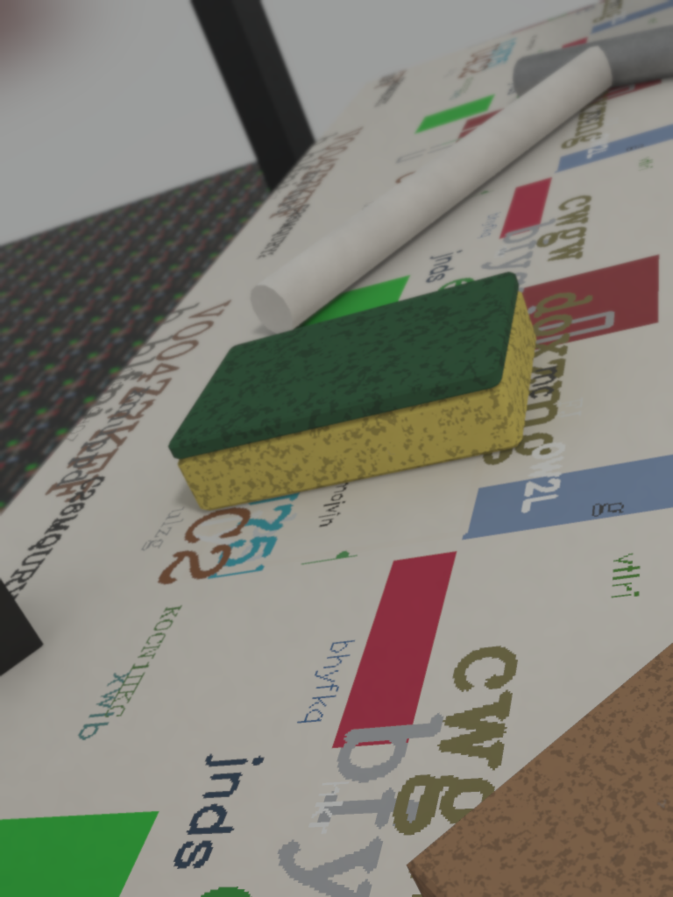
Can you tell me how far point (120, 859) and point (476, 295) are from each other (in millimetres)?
207

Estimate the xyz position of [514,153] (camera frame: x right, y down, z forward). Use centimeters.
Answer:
(9.2, -15.2, 54.9)

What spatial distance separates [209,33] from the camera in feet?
4.351

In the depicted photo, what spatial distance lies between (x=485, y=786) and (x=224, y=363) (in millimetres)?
212

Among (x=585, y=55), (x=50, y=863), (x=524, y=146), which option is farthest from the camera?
(x=585, y=55)

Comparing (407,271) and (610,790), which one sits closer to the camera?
(610,790)

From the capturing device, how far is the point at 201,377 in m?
0.464

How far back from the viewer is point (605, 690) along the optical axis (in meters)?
0.220

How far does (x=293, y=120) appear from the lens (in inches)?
55.37

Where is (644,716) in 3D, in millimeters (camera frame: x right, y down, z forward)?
(43, 38, 150)

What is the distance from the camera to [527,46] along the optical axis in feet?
2.625

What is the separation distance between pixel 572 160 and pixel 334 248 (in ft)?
0.459

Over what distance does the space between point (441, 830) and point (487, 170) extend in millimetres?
396

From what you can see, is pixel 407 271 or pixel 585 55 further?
pixel 585 55

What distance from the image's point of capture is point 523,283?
41.9 cm

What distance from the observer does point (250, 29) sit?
4.367 feet

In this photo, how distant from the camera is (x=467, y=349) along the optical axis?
1.046 feet

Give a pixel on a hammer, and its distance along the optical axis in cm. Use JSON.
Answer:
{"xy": [461, 168], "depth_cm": 52.1}
